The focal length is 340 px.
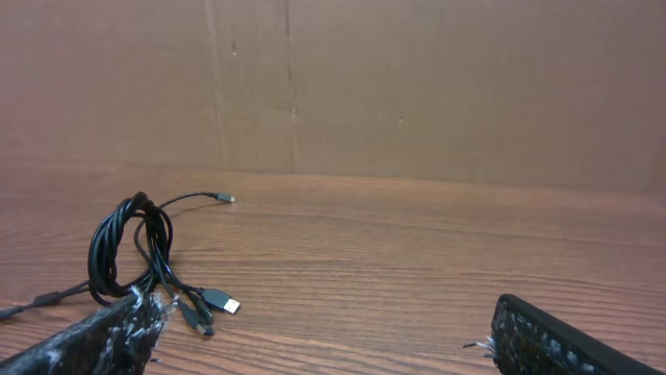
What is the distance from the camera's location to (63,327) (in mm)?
319

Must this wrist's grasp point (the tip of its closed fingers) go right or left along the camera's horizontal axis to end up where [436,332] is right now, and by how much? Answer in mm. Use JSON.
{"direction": "right", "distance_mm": 98}

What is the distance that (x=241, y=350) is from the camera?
29.4 centimetres

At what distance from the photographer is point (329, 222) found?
0.484 meters

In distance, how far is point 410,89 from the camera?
553 millimetres

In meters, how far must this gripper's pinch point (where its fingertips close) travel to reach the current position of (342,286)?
0.281

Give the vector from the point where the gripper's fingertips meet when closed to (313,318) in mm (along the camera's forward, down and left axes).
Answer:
(232, 94, 16)

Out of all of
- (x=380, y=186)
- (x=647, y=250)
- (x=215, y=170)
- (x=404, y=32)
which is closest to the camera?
(x=647, y=250)

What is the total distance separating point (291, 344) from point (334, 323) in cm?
4.4

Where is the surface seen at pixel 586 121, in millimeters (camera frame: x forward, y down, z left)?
(528, -102, -406)

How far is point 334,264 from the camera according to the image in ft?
1.315

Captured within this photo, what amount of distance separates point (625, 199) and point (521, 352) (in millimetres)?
622

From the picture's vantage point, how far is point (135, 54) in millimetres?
606

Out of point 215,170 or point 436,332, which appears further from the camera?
point 215,170

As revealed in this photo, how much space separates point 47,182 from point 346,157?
1.826 ft

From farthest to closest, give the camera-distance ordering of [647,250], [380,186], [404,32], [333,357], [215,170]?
[215,170] → [380,186] → [404,32] → [647,250] → [333,357]

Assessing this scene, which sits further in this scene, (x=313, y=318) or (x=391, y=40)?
(x=391, y=40)

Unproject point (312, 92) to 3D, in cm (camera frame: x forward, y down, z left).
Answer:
(58.2, -16.1, 3.0)

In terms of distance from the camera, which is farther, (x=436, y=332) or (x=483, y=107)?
(x=483, y=107)

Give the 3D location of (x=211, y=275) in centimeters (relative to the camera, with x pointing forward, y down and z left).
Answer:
(38.4, 10.2, 13.5)

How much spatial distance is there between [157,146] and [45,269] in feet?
1.095

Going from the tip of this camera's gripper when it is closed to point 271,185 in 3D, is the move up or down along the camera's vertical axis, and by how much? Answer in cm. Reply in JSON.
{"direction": "up", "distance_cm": 3.5}

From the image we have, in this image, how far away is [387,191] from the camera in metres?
0.572

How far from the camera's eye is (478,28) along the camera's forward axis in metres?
0.502

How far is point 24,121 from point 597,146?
109.9cm

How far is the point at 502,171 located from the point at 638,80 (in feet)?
0.729

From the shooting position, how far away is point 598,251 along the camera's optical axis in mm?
412
